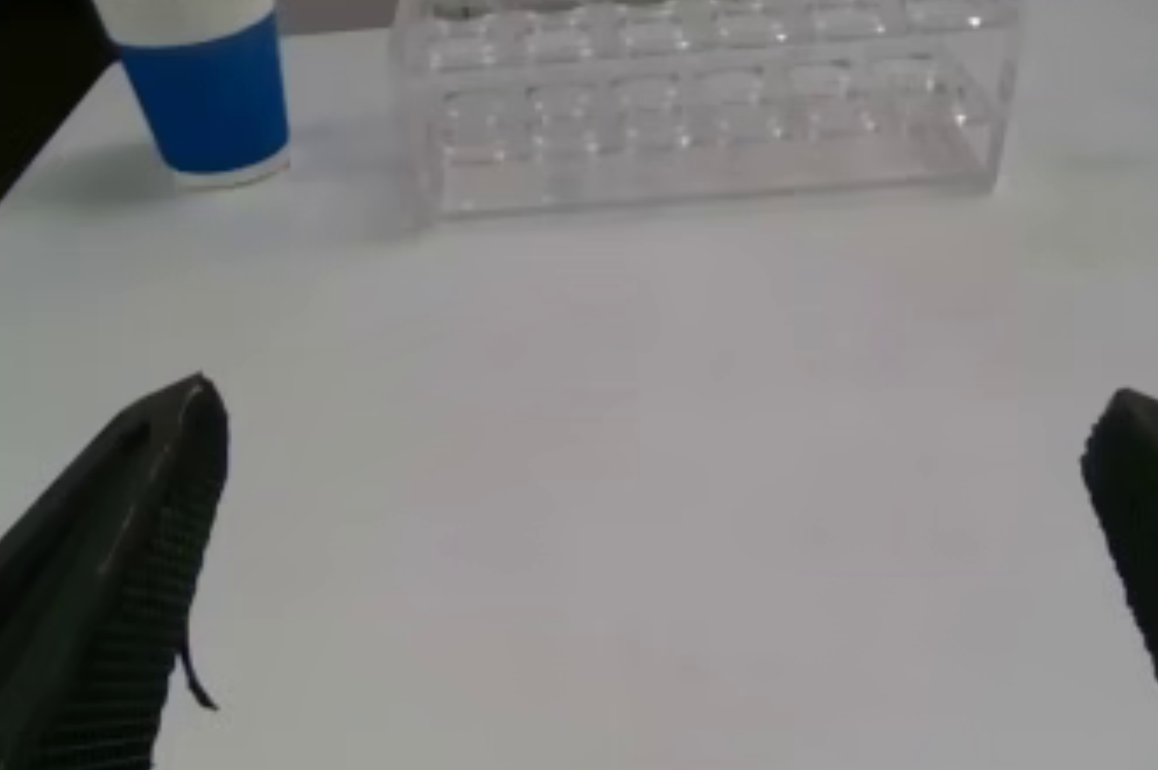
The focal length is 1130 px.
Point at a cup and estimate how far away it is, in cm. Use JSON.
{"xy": [194, 29], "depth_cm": 45.9}
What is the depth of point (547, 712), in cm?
28.0
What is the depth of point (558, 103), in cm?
44.0
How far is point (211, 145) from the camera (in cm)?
49.5
